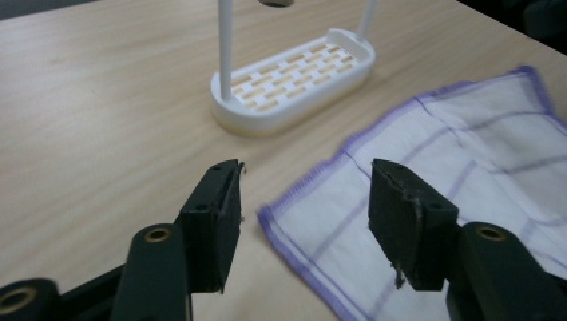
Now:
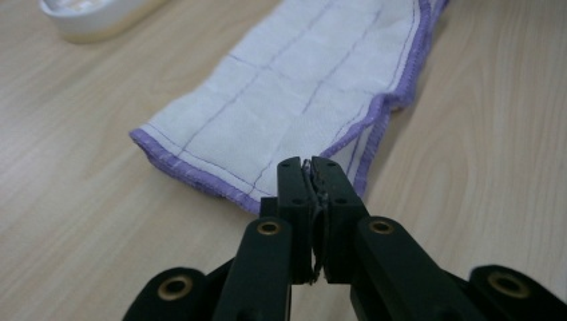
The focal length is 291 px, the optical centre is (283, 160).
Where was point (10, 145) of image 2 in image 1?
hidden
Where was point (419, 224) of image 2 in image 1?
out of view
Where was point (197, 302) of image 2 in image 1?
on the gripper
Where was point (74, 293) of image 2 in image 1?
out of view
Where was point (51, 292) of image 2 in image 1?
out of view
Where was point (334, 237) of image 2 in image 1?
on the gripper
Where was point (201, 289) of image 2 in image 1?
on the gripper
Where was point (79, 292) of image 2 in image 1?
out of view
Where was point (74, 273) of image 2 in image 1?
out of view
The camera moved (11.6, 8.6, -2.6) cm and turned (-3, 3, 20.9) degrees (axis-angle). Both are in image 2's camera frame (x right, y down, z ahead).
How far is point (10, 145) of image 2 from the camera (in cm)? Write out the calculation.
Match in image 1: hidden, so can't triangulate
Depth ≈ 18.7 cm
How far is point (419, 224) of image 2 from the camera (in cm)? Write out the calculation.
Match in image 1: out of view, so can't triangulate
Depth ≈ 14.7 cm
